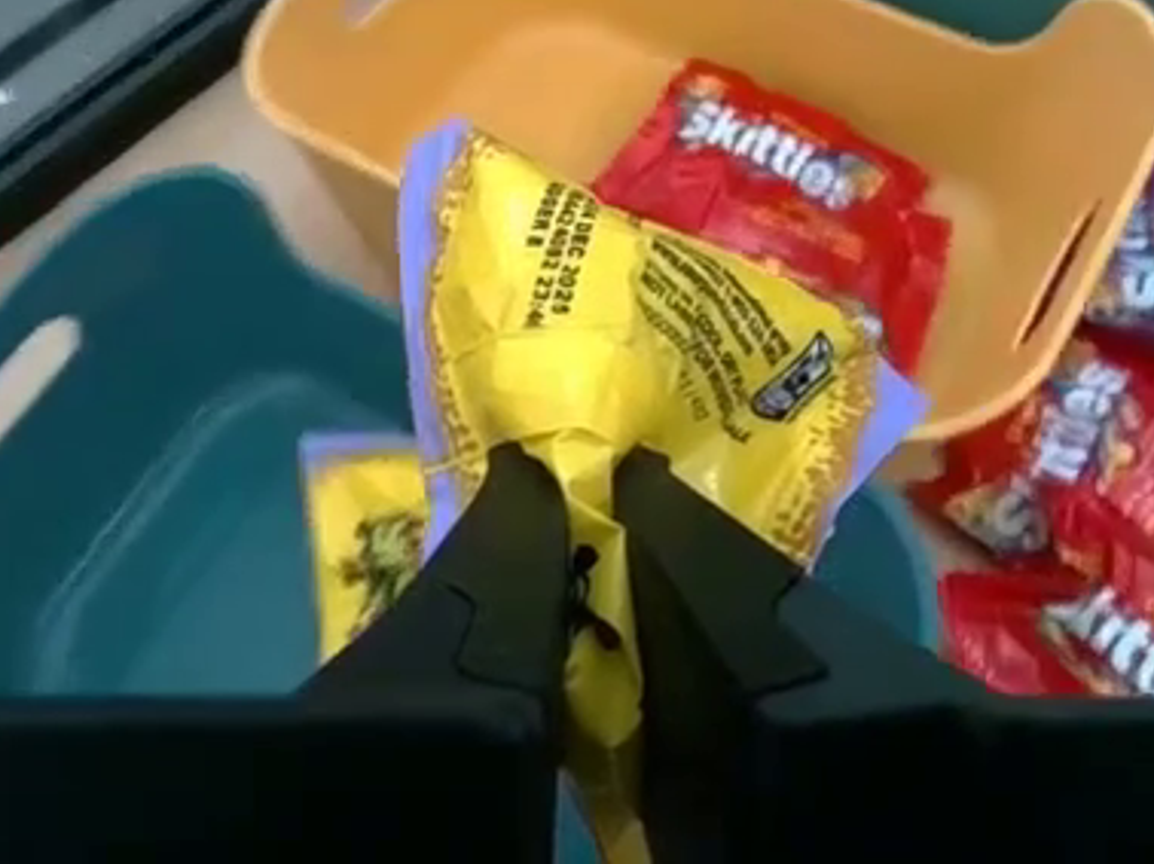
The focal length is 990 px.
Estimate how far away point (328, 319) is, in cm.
25.3
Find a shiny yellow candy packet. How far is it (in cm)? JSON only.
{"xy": [602, 340], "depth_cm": 10.5}
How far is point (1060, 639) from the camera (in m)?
0.224
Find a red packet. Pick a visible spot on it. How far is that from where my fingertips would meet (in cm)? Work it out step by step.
Where the fingertips would meet: pixel (597, 498), depth ~ 11.0 cm
Red packet: pixel (746, 166), depth ~ 29.3 cm
Ahead = object depth - fingertip depth = 29.3 - 11.0 = 18.3 cm
Right of the fingertips ~ 6.1 cm
Down from the fingertips ~ -6.6 cm
Total distance = sqrt(ahead**2 + right**2 + down**2) = sqrt(18.3**2 + 6.1**2 + (-6.6)**2) = 20.4 cm
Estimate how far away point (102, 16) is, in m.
1.603
